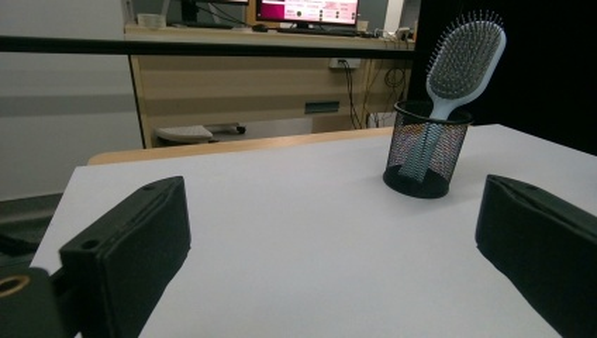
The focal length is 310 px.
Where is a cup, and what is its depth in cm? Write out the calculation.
Location: (428, 138)
Opposite edges: (391, 141), (457, 158)
Size in the image = √((457 - 391)² + (158 - 141)²) = 68 px
Actual size ≈ 7.6 cm
Distance = focal length × actual size / size in the image = 310 × 7.6 / 68 = 34.6 cm
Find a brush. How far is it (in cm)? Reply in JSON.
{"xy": [465, 58], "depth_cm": 35.9}
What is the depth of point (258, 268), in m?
0.247
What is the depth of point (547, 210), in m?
0.071
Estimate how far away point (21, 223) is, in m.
1.246
